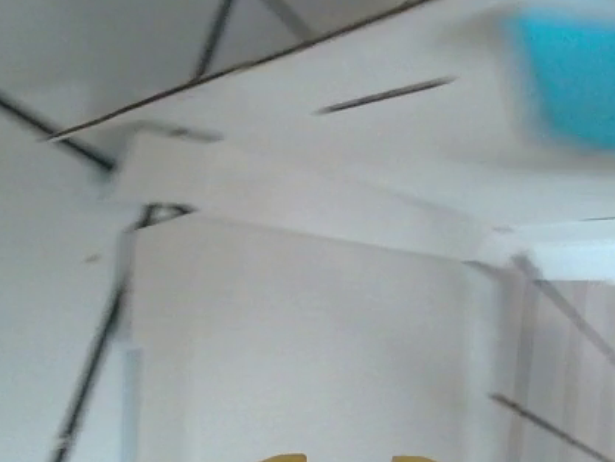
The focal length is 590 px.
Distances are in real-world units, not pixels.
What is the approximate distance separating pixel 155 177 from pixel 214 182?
0.02 m

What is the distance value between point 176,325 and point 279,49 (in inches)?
4.72

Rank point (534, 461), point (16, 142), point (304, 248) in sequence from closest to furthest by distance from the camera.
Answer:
point (16, 142), point (304, 248), point (534, 461)

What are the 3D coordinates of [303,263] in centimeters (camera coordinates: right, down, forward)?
(-0.2, 1.3, 23.9)

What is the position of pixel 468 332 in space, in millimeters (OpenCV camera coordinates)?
(95, 60, 337)

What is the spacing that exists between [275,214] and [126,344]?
7.9 centimetres

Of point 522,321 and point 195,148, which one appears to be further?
point 522,321

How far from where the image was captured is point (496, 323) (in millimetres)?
364

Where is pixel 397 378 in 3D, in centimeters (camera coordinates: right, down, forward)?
(4.4, 7.2, 28.0)

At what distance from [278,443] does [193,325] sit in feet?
0.20

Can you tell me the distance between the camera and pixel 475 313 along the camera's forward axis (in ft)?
1.13

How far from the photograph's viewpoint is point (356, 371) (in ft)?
0.84

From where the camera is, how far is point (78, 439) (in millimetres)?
165

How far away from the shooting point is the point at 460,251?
338mm

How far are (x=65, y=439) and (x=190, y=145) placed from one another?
101 millimetres

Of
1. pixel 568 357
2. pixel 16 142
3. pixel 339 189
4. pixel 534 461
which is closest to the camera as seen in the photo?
pixel 16 142

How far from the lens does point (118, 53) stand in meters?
0.19

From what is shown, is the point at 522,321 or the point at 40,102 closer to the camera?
the point at 40,102

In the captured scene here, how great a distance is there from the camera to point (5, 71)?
163 millimetres

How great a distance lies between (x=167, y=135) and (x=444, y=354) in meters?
0.20

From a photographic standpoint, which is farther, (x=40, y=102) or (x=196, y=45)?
(x=196, y=45)

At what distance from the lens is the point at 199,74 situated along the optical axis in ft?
0.69

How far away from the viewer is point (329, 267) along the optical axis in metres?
0.25
